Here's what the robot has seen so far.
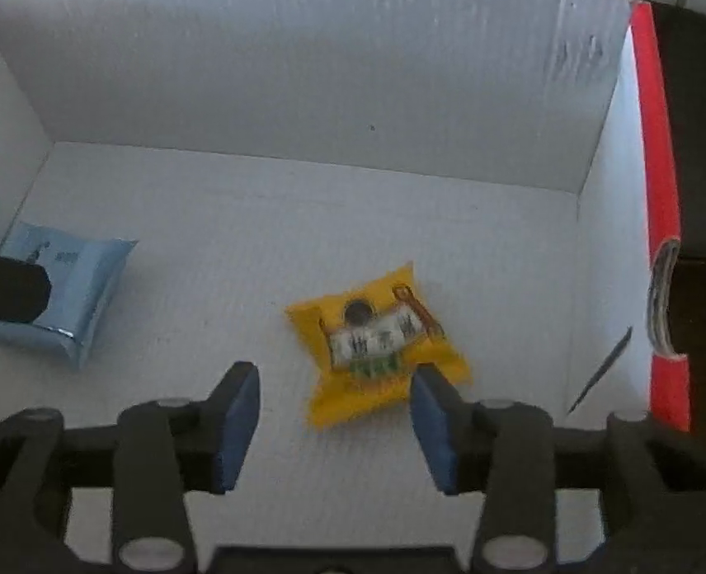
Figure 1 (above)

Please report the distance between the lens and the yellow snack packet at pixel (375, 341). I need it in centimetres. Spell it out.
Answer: Twenty-one centimetres
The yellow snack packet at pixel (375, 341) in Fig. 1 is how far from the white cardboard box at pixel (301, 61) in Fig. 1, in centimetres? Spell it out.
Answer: Eleven centimetres
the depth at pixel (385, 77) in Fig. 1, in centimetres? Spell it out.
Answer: Twenty-two centimetres
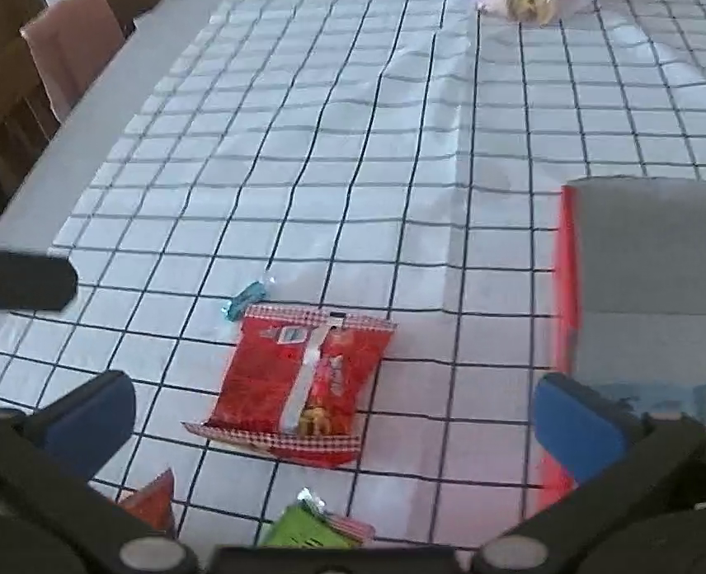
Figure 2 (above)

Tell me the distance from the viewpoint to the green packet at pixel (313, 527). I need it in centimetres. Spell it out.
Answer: Twenty-nine centimetres
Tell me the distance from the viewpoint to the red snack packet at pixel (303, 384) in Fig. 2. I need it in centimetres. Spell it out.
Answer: Thirty-four centimetres
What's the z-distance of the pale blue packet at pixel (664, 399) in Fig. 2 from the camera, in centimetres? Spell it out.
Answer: Thirty centimetres
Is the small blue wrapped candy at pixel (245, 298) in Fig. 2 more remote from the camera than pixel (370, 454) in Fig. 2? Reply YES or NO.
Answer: YES
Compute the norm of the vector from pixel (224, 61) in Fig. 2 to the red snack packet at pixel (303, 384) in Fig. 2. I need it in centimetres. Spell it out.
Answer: Forty-six centimetres
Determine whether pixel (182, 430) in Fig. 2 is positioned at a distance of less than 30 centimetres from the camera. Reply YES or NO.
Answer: NO
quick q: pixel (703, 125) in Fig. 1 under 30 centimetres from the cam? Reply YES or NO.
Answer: NO
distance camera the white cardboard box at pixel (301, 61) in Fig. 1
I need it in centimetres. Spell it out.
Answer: Twenty-two centimetres
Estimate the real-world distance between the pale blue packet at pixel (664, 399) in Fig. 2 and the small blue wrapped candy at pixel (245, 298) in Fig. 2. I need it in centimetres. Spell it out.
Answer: Twenty-eight centimetres
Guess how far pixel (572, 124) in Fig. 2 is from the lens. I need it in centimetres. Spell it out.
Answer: Fifty centimetres
